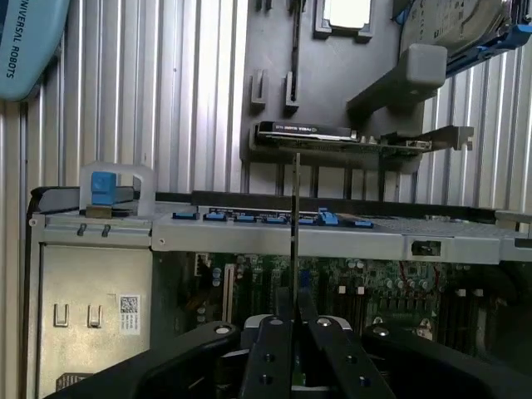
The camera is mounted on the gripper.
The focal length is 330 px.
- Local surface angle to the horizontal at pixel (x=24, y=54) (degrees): 2
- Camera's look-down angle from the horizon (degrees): 85
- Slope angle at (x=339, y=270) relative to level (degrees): 2
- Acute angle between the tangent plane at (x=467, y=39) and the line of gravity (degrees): 3
